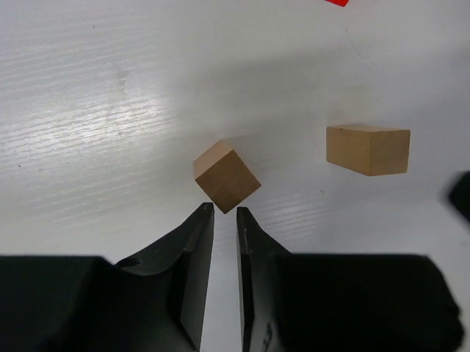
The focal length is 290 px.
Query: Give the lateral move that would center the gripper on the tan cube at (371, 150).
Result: right by 7.8 centimeters
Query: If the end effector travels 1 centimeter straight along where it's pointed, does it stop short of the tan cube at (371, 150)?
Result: yes
